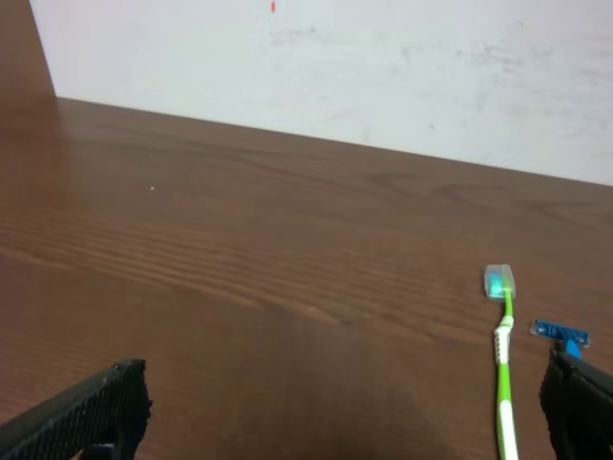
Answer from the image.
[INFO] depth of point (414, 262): 15.2 inches
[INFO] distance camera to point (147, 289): 13.5 inches
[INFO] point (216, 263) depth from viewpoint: 14.6 inches
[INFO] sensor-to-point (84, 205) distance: 17.3 inches
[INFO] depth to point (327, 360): 11.4 inches
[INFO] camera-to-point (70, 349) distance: 11.4 inches
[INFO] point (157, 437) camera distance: 9.5 inches
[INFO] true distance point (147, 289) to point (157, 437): 5.1 inches
